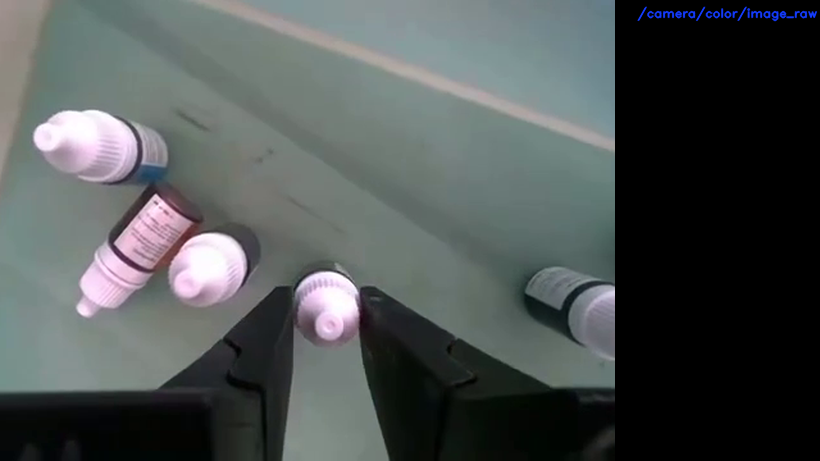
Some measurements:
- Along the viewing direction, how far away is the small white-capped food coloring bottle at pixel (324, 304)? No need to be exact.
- 10cm.
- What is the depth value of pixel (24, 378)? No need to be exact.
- 14cm.
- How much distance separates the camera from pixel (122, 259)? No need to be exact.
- 12cm.
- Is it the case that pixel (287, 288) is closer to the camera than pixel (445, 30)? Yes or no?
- Yes.
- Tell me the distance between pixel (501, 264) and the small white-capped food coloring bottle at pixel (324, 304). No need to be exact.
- 7cm.
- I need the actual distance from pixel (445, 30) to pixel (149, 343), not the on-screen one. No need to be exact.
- 14cm.
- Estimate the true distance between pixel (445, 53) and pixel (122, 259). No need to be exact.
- 12cm.
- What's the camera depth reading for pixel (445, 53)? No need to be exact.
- 13cm.
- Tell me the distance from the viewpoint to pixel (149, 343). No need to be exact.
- 14cm.
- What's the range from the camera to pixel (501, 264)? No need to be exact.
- 14cm.
